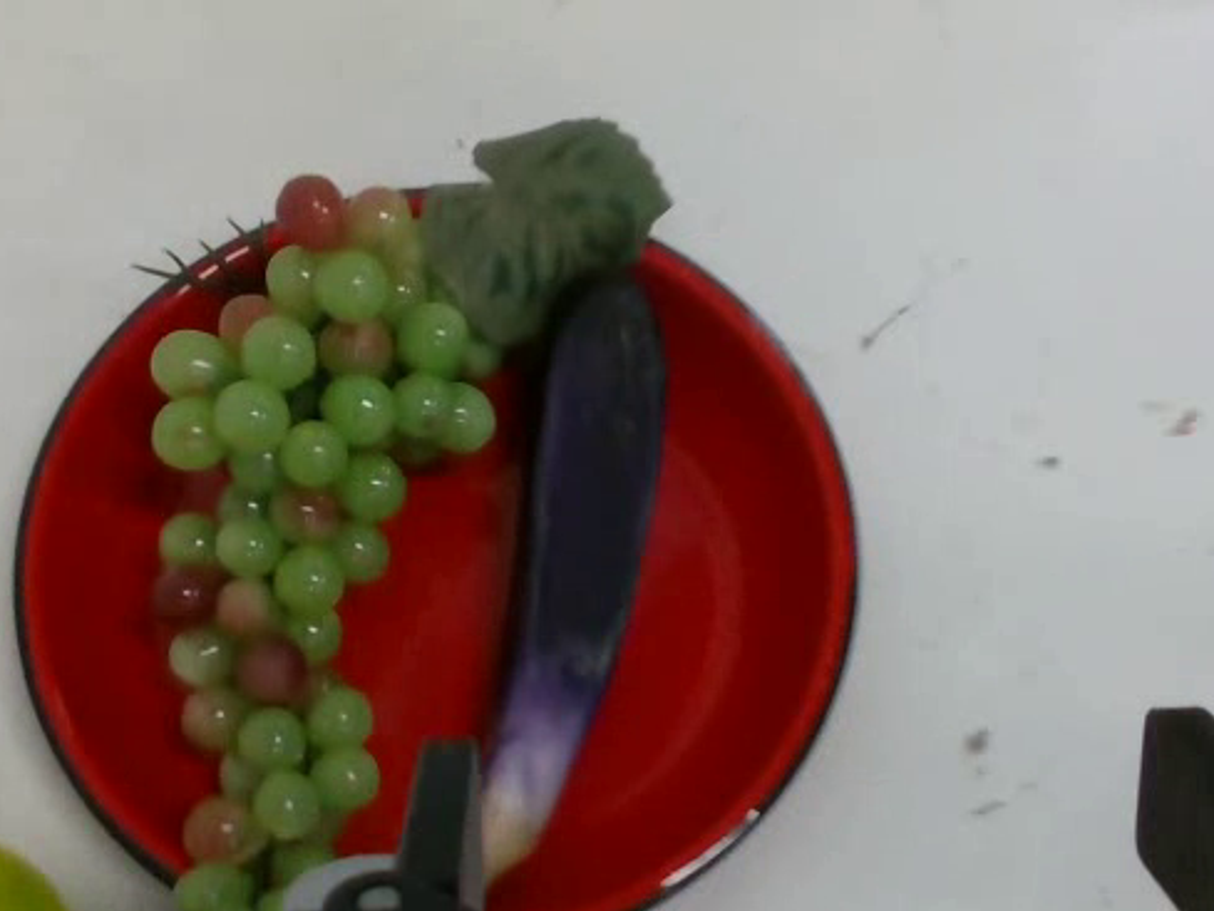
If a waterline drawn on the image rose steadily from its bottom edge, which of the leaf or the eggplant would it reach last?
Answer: the leaf
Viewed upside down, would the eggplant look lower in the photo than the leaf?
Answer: no
